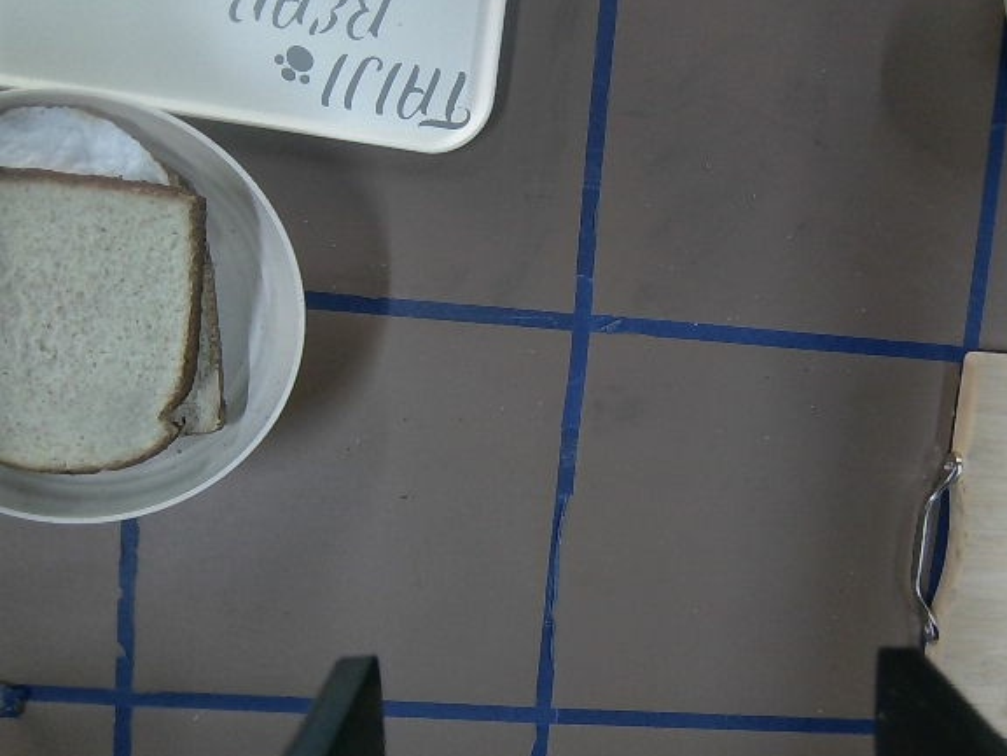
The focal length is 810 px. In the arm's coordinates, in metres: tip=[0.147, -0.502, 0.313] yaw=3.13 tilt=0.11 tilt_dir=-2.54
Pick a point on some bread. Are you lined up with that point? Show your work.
Bread: pixel (98, 252)
Spot straight below the gripper: (537, 450)
Error right in the image ≈ -0.211 m
Error up in the image ≈ 0.111 m
Image right, in the arm's axes = (cos(yaw), sin(yaw)) = (cos(3.13), sin(3.13)) = (-1.000, 0.012)
Image up, in the arm's axes = (-sin(yaw), cos(yaw)) = (-0.012, -1.000)
Move = error right × image right + error up × image up = -0.211 × (-1.000, 0.012) + 0.111 × (-0.012, -1.000) = (0.210, -0.114) m
New position = tip + move = (0.147, -0.502) + (0.210, -0.114) = (0.357, -0.616) m
Length of the move = √(0.210² + (-0.114)²) = 0.239 m
Lined up (within 0.02 m)? 0.239 ≥ 0.02, so no
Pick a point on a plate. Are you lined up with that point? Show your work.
Plate: pixel (263, 314)
Spot straight below the gripper: (537, 450)
Error right in the image ≈ -0.146 m
Error up in the image ≈ 0.081 m
Image right, in the arm's axes = (cos(yaw), sin(yaw)) = (cos(3.13), sin(3.13)) = (-1.000, 0.012)
Image up, in the arm's axes = (-sin(yaw), cos(yaw)) = (-0.012, -1.000)
Move = error right × image right + error up × image up = -0.146 × (-1.000, 0.012) + 0.081 × (-0.012, -1.000) = (0.145, -0.083) m
New position = tip + move = (0.147, -0.502) + (0.145, -0.083) = (0.292, -0.585) m
Length of the move = √(0.145² + (-0.083)²) = 0.167 m
Lined up (within 0.02 m)? 0.167 ≥ 0.02, so no
